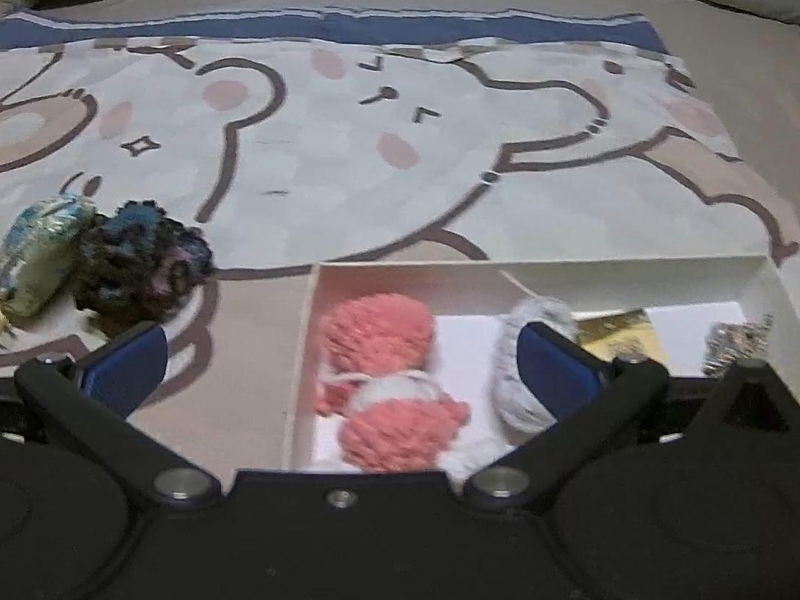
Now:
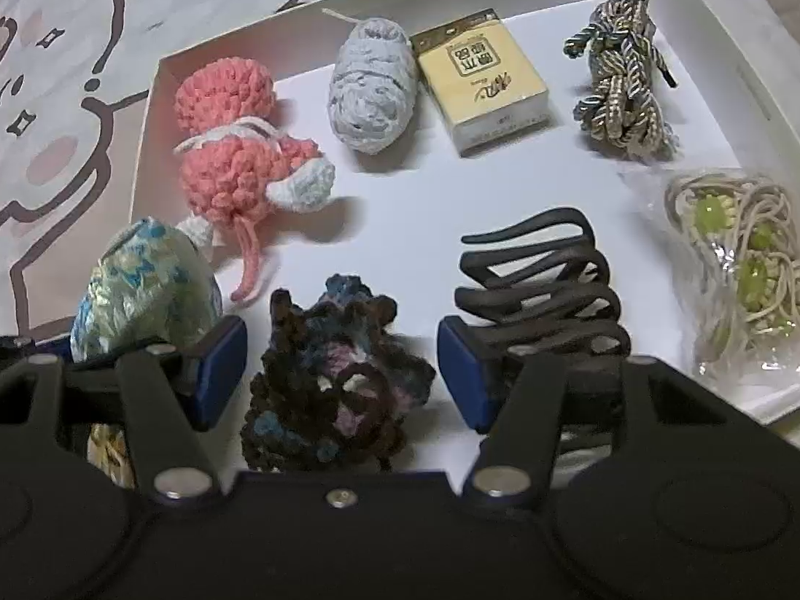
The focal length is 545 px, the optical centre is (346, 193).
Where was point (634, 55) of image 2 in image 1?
hidden
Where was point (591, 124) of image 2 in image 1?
hidden
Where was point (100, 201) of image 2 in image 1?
[198, 388]
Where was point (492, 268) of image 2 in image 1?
hidden
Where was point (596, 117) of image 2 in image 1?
hidden
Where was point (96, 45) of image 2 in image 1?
[199, 183]
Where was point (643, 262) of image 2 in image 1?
hidden
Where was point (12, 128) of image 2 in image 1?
hidden
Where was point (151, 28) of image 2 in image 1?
[271, 193]
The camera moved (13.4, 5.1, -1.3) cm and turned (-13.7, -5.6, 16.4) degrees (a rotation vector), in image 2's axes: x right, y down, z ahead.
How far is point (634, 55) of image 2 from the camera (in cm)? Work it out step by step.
In image 1: hidden, so can't triangulate
Depth ≈ 23.5 cm
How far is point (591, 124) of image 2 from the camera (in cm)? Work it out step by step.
In image 1: hidden, so can't triangulate
Depth ≈ 24.7 cm
